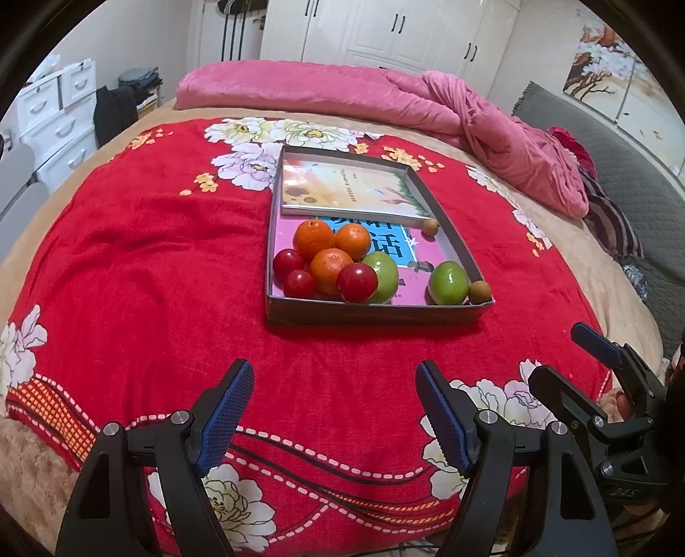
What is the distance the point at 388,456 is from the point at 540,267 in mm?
405

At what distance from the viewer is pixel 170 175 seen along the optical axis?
0.300 metres

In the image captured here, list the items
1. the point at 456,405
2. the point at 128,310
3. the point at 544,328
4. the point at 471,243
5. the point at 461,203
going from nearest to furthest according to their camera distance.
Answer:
the point at 456,405 < the point at 128,310 < the point at 544,328 < the point at 471,243 < the point at 461,203

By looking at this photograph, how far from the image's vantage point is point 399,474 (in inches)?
6.44

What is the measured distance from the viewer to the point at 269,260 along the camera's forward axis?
0.221 m

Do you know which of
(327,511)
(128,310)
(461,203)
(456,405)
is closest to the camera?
(456,405)

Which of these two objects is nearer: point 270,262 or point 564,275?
point 270,262

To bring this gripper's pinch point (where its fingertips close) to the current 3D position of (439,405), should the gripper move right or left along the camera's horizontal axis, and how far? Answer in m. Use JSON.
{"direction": "right", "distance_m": 0.038}

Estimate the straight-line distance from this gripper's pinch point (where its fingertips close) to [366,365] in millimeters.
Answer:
89

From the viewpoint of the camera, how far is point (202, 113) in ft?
1.719

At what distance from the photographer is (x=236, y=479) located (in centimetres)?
14.1

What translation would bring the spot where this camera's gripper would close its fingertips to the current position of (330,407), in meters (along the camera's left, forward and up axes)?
(0.005, 0.054, -0.050)

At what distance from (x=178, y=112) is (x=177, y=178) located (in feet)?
1.655

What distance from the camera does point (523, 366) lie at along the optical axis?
23.1 centimetres

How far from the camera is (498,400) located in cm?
20.8

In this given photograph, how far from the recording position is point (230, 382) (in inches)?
3.69

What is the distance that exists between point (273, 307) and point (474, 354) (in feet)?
0.655

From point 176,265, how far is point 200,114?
1.891 feet

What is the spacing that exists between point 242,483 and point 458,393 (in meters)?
0.156

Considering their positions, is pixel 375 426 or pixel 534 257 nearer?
pixel 375 426

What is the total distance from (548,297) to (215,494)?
18.85 inches

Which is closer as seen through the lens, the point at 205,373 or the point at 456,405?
the point at 456,405

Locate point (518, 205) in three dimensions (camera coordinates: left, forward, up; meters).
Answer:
(-0.437, 0.501, 0.213)

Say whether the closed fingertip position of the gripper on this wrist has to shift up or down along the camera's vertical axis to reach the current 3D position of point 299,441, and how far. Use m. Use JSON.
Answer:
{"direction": "down", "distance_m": 0.069}

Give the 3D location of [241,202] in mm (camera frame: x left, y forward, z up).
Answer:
(114, 287, 109)

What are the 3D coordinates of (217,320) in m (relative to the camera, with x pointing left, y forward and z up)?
(0.099, 0.201, -0.022)

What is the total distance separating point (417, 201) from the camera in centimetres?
37.5
